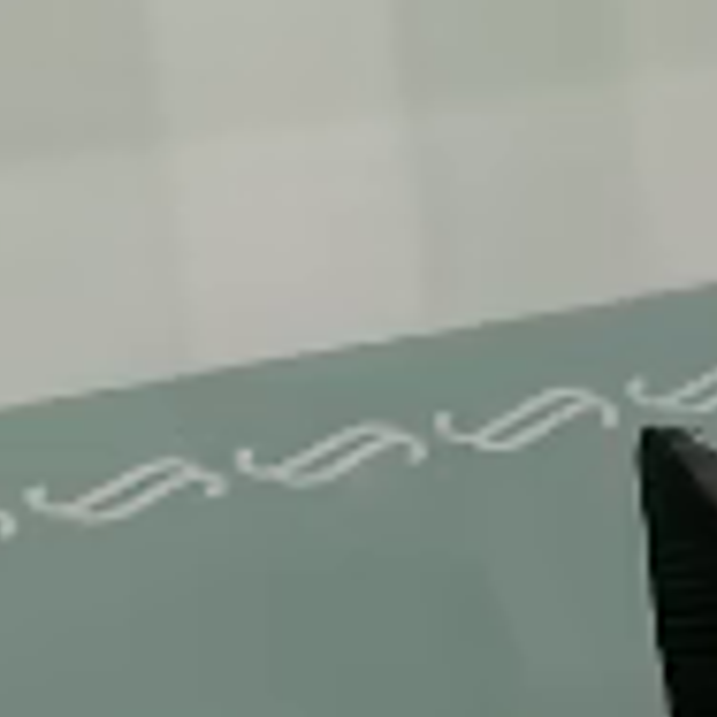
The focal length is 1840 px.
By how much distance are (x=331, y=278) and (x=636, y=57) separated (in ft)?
0.210

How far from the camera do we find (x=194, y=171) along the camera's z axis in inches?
11.64

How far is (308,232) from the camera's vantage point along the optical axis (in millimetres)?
302

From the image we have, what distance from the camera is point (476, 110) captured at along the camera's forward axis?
0.304 meters

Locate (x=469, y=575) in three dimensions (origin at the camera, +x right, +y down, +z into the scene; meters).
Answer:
(0.019, 0.038, 0.323)

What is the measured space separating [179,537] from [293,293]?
1.78 inches

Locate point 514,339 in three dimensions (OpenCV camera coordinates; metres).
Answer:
(0.027, -0.003, 0.315)

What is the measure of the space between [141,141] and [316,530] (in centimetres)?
7.3

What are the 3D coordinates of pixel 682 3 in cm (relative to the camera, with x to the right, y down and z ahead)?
(5.5, -6.0, 30.8)

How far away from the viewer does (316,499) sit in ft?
1.028

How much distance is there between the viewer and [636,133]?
0.312 m

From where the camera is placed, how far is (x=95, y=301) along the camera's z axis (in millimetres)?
297

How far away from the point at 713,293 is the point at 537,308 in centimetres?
3.2

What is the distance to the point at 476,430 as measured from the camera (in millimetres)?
317

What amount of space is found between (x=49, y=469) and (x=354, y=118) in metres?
0.076

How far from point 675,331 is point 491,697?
0.237ft

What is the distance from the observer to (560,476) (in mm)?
323

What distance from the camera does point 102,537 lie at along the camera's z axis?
12.06 inches
